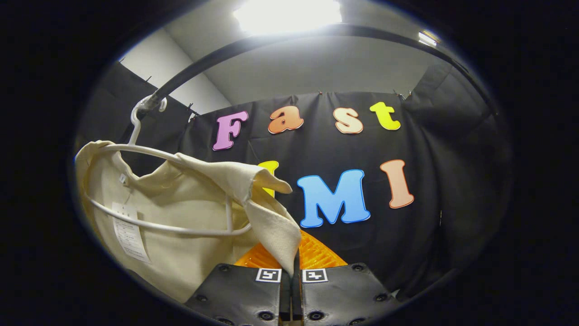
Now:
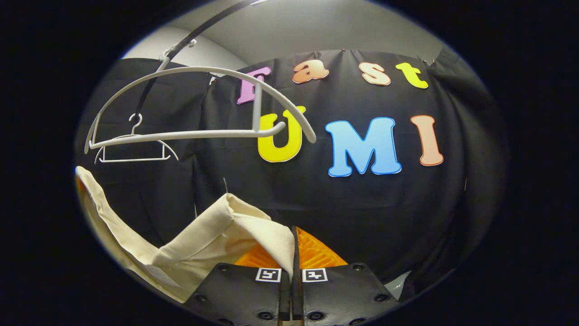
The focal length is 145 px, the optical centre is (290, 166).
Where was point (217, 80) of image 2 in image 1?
[196, 118]
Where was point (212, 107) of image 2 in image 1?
[188, 149]
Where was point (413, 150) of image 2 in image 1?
[382, 195]
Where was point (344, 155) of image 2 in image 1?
[315, 208]
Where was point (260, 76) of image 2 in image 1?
[237, 121]
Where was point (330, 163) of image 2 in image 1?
[302, 215]
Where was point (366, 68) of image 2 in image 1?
[340, 115]
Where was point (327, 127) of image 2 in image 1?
[299, 182]
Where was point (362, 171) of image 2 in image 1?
[332, 221]
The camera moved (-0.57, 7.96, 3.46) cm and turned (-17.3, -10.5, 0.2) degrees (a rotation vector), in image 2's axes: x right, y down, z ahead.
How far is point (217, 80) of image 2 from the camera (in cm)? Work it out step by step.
Match in image 1: (196, 118)
Lens distortion: too large to triangulate
Estimated depth ≈ 94.9 cm
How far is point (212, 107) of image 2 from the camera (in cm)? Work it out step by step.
Match in image 1: (188, 149)
Lens distortion: too large to triangulate
Estimated depth ≈ 90.8 cm
